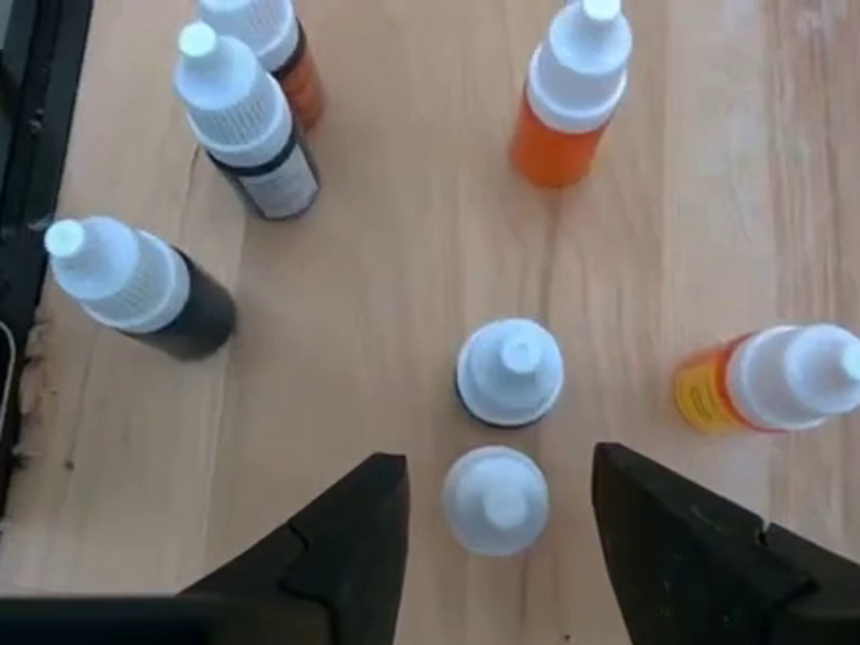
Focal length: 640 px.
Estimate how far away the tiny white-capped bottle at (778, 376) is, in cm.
10.6
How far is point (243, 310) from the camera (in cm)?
14.0
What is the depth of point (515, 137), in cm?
13.7
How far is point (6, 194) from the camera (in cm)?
14.5
